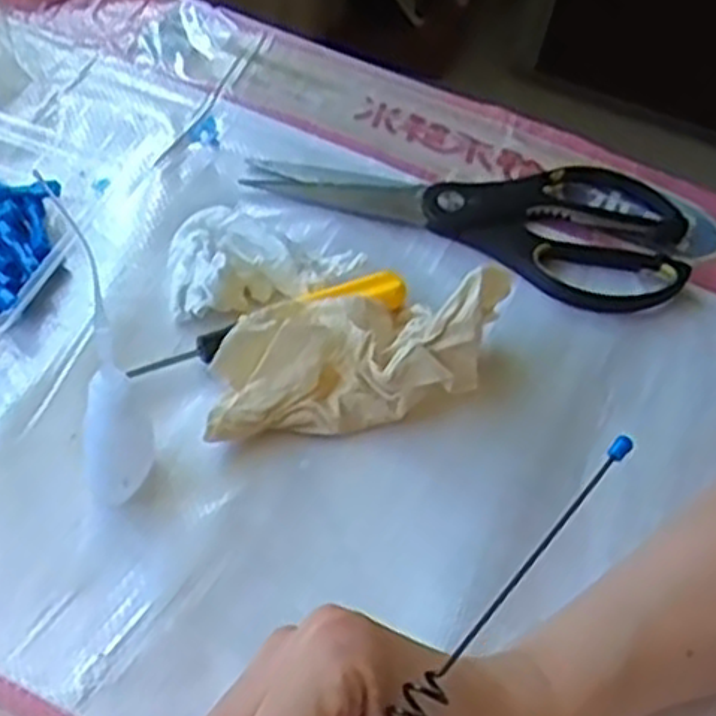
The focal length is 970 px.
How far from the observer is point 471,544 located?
15.47 inches

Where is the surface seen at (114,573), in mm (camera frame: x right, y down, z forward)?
(-94, 83, 367)

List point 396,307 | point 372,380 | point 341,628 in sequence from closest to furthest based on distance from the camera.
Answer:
point 341,628 → point 372,380 → point 396,307

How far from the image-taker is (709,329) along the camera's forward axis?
0.482m

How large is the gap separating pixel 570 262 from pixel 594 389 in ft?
0.255

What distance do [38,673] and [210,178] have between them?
0.264m

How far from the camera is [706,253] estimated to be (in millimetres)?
533

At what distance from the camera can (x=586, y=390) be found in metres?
0.454

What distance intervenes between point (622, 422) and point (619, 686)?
158 mm

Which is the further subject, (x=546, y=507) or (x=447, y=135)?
(x=447, y=135)

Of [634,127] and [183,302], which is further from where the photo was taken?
[634,127]

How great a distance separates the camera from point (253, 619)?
360 mm

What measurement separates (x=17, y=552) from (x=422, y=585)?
158 mm

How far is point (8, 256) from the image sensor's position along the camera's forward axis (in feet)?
1.462

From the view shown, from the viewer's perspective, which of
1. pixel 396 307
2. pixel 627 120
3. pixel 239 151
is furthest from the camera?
pixel 627 120

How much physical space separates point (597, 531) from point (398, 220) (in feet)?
0.614

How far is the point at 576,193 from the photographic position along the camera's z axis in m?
0.531

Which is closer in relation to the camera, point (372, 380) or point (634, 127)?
point (372, 380)

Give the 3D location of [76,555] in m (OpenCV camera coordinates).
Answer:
(-0.109, 0.077, 0.371)

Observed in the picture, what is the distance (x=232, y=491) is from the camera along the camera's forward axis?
0.391 m

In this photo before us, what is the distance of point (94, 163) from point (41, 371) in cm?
13.8

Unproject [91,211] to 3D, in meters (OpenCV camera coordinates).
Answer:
(-0.134, -0.074, 0.486)

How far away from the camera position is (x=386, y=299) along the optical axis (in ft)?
1.496
